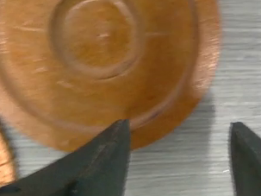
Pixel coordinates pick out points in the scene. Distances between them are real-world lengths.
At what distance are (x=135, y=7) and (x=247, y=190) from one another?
0.091 m

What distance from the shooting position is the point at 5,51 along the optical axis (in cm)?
15.7

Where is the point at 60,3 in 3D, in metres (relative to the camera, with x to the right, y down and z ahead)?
(-0.030, -0.041, 0.152)

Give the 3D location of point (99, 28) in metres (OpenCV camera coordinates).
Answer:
(-0.013, -0.031, 0.156)

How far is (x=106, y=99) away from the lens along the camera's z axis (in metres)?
0.160

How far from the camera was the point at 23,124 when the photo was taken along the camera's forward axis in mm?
166

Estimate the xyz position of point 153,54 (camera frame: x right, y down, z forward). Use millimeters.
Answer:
(11, -20, 155)

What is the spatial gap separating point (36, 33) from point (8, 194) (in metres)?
0.094

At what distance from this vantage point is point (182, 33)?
15.1 centimetres

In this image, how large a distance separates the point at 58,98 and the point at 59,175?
0.240ft

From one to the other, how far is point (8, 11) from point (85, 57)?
3.7cm

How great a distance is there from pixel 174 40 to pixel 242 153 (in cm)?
6.5

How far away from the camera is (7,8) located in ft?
0.496

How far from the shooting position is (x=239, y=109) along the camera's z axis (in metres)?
0.166

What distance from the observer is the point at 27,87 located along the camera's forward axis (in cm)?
16.0

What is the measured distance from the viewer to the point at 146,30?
0.153 metres

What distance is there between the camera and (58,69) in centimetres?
15.8

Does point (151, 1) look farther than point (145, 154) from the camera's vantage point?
No

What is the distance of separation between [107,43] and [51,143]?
54mm
